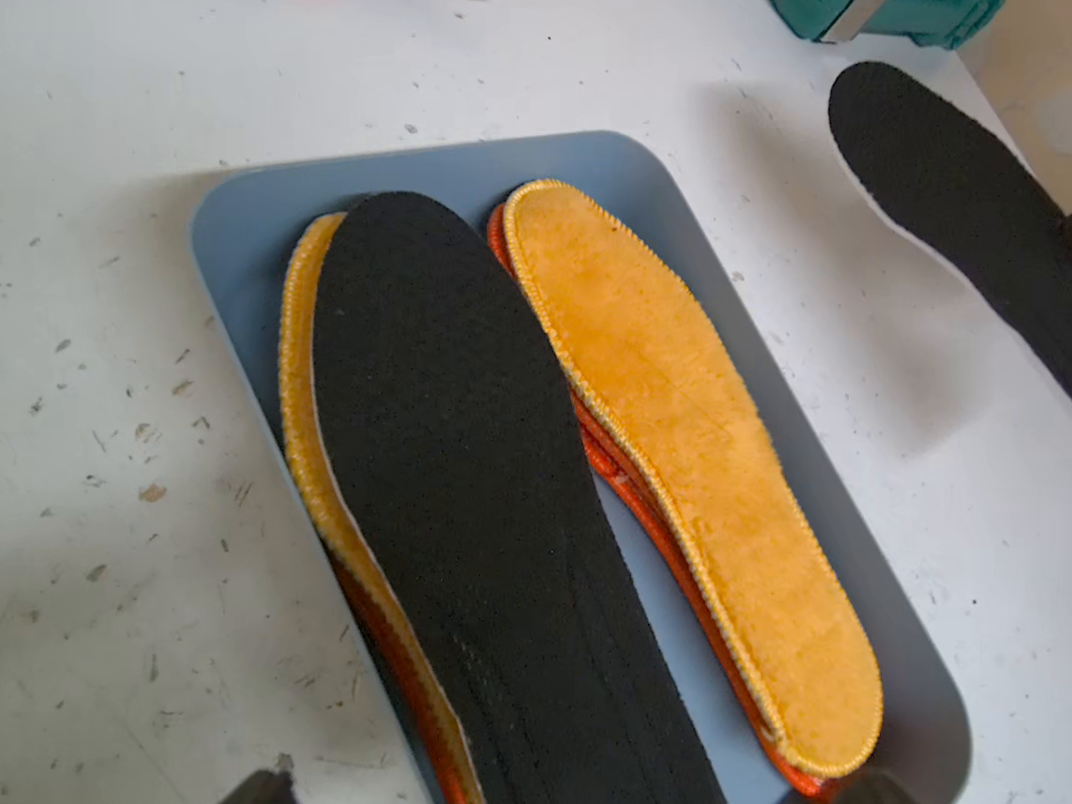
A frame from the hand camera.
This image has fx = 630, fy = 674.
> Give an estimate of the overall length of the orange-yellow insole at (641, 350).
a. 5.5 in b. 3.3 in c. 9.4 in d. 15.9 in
c
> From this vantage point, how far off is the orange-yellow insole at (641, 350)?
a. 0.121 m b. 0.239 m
b
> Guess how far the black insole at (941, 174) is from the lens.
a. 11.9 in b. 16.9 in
a
